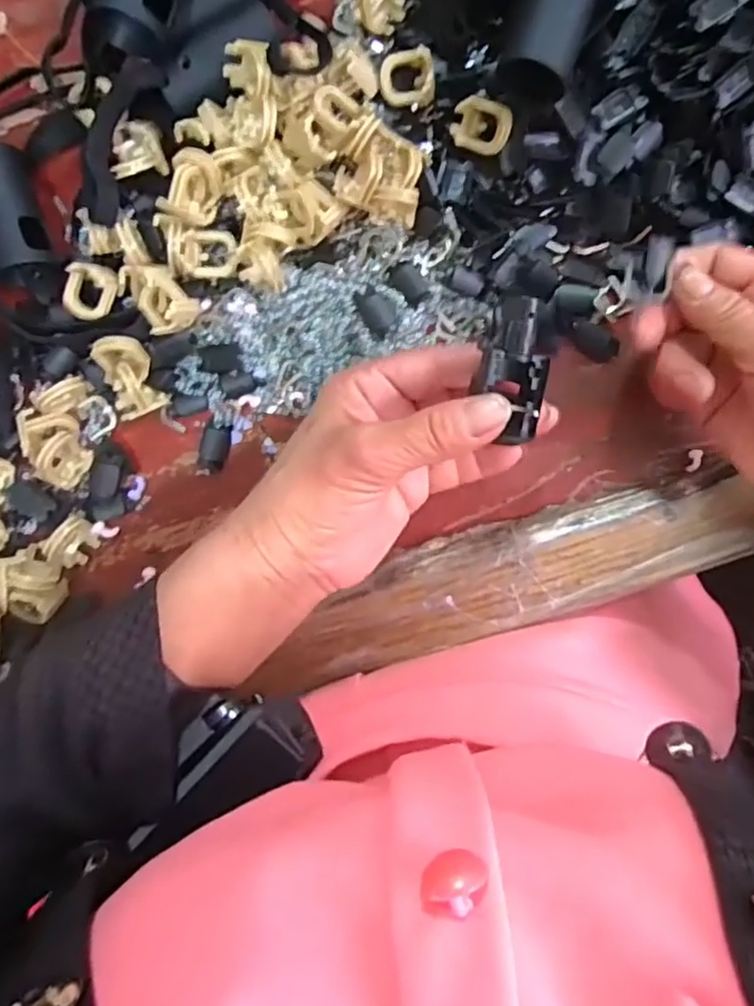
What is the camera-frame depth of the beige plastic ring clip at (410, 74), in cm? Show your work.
Opposite edges: (414, 47), (414, 112)
True span across the view: about 2.9 cm
Span in the image = 112 - 47 = 65 px
Focal length: about 630 px
Depth = focal length * true span / span in the image = 630 * 2.9 / 65 = 28.1 cm
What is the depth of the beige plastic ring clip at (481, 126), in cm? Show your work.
Opposite edges: (454, 111), (510, 135)
True span across the view: about 2.8 cm
Span in the image = sqrt((510 - 454)^2 + (135 - 111)^2) = 61 px
Depth = focal length * true span / span in the image = 630 * 2.8 / 61 = 28.9 cm
